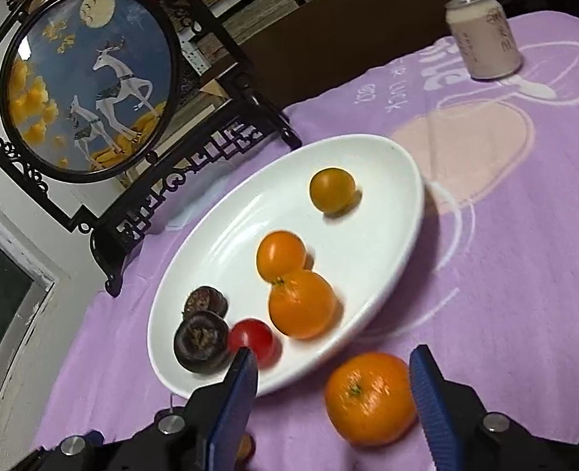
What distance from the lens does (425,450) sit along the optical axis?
0.13 m

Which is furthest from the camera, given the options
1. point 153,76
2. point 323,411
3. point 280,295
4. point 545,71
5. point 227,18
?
point 227,18

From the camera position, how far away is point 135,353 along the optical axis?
357 millimetres

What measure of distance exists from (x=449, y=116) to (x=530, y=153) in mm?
116

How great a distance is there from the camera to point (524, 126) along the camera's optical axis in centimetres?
23.0

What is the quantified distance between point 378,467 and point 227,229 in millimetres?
284

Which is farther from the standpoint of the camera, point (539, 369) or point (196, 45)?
point (196, 45)

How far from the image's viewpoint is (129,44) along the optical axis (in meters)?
0.42

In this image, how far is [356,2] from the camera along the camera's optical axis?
895 millimetres

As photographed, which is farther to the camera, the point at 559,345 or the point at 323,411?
the point at 323,411

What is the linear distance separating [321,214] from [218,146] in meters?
0.29

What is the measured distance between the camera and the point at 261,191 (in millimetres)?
377

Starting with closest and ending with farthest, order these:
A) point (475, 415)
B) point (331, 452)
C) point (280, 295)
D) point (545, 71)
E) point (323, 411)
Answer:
point (475, 415), point (331, 452), point (323, 411), point (280, 295), point (545, 71)

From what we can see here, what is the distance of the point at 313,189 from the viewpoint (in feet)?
0.95

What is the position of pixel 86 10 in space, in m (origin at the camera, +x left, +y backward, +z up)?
(0.299, -0.376, 0.321)

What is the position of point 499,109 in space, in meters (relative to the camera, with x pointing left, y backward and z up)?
(-0.182, -0.266, 0.117)

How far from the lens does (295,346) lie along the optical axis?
0.717ft

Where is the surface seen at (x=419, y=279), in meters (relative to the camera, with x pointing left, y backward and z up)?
(-0.077, -0.204, -0.026)

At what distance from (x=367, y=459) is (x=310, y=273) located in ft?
0.36

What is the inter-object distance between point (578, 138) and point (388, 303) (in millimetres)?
182

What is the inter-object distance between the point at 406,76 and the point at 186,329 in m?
0.41

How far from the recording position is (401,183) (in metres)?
0.25

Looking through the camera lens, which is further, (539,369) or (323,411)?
(323,411)
